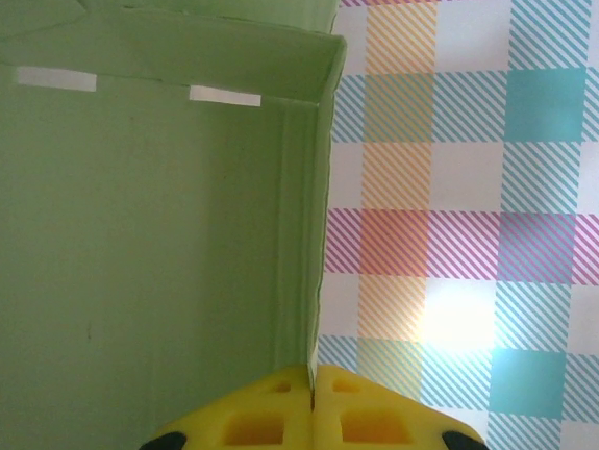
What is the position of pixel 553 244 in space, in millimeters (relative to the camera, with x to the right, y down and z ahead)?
(318, 24, 502)

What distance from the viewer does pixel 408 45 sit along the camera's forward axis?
525 mm

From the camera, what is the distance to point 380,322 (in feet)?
1.805

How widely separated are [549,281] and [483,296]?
0.265 feet

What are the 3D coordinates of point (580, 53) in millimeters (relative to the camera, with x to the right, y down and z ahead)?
(338, -206, 487)

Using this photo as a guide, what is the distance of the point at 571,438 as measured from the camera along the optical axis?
20.06 inches

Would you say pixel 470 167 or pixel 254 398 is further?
pixel 470 167

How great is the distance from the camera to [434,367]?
0.539m

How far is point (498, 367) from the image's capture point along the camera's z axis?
523 millimetres

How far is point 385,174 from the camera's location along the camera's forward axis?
1.769 ft

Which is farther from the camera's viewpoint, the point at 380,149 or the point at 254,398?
the point at 380,149

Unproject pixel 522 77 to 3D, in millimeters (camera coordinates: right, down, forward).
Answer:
(275, -182, 501)

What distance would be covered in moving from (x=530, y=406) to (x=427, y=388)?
13.1cm

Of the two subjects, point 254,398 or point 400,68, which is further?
point 400,68

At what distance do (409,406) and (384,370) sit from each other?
0.520 meters

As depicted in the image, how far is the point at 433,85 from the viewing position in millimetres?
522

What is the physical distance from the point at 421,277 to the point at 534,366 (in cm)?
18.2

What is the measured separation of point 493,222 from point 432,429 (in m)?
0.506

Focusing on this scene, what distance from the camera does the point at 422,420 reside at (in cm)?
6.7

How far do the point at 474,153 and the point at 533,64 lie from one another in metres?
0.127

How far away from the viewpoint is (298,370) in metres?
0.086
